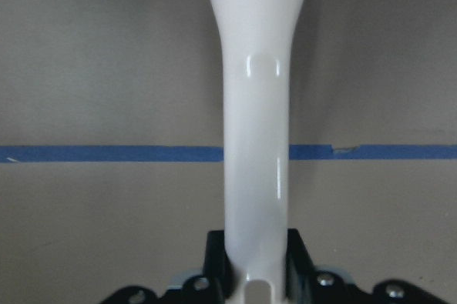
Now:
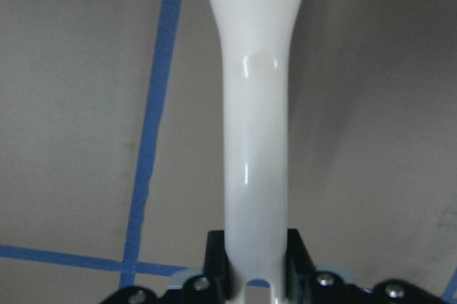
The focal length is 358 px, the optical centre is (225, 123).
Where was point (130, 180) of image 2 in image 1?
hidden
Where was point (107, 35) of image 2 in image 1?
out of view
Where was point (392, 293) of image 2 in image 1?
on the gripper
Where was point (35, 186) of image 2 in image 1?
[107, 59]
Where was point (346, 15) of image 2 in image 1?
out of view
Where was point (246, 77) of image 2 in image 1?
moved
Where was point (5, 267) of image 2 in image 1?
[86, 177]
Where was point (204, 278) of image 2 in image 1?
on the gripper
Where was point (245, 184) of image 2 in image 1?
moved
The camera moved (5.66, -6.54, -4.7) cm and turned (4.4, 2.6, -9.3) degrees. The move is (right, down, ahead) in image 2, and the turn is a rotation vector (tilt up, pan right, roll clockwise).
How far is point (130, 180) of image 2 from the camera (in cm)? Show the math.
Match in image 1: hidden, so can't triangulate
Estimated depth ≈ 22.0 cm
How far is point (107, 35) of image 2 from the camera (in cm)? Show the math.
Match in image 1: out of view, so can't triangulate
Estimated depth ≈ 18.8 cm
